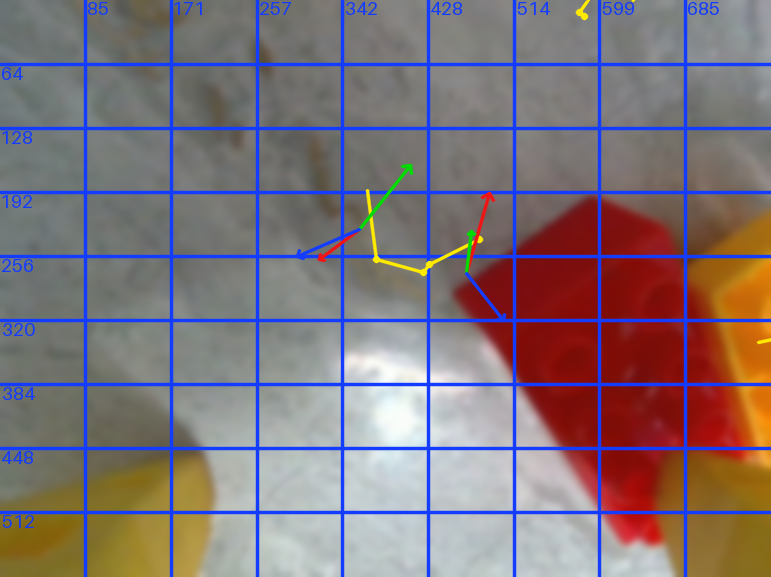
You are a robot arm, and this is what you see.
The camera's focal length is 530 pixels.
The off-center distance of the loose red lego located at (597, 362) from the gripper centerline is 1 inch to the right.
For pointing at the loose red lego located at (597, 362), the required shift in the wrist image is up.
